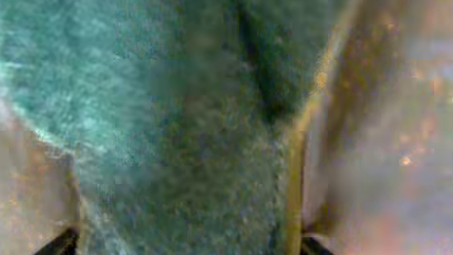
**Question:** Find the gripper displacement, left-right and up-down in the camera view, that aligns it with the green sponge @ (176, 84). Use m.
**Answer:** In the plane at right angles to the fingers, the tool must move to align with the green sponge @ (176, 84) by 0.001 m left and 0.047 m up.

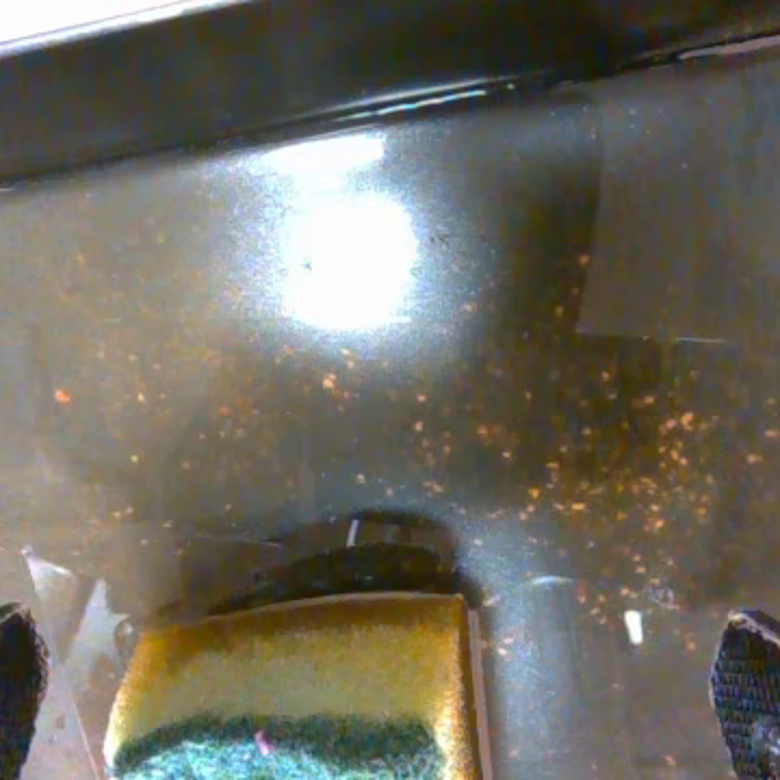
**Question:** Find the gripper displacement, left-right and up-down in the camera view, that aligns it with the sponge @ (295, 692). Use m.
**Answer:** In the plane at right angles to the fingers, the tool must move to align with the sponge @ (295, 692) by 0.011 m left and 0.010 m down.

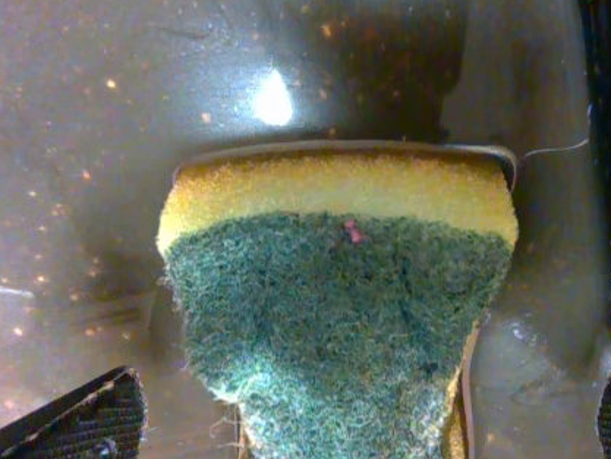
**Question:** Find the gripper displacement, left-right and up-down in the camera view, that aligns it with the sponge @ (337, 294). Use m.
**Answer:** In the plane at right angles to the fingers, the tool must move to align with the sponge @ (337, 294) by 0.005 m left and 0.029 m up.

